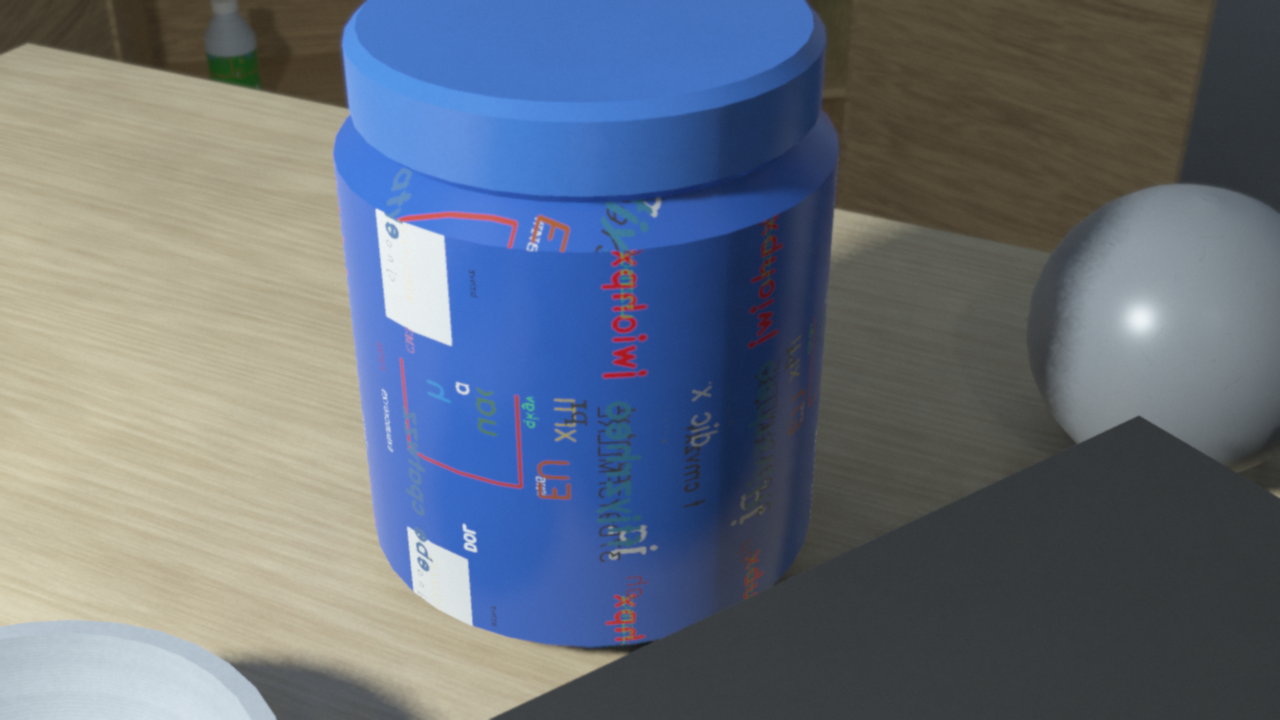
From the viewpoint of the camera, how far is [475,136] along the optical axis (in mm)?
209

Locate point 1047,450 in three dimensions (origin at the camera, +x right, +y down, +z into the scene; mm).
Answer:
(82, 18, 308)

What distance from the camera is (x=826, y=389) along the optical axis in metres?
0.327

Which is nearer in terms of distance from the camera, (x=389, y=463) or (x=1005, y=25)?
(x=389, y=463)

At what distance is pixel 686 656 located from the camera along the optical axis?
7.90 inches

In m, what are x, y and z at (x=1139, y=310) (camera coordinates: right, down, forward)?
(0.088, -0.009, 0.268)

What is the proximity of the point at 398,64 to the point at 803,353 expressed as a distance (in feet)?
0.255

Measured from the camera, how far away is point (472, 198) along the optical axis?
0.707ft

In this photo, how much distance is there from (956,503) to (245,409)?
0.159m

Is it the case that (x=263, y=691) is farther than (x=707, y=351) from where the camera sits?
Yes

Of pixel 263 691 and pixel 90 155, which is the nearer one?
pixel 263 691

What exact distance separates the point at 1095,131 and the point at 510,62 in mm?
1603

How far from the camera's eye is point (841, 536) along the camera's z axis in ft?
0.932

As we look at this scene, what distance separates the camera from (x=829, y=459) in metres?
0.305

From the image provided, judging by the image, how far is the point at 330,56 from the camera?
2026mm

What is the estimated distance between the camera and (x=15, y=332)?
1.135 feet

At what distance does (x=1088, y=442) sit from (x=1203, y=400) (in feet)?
0.119
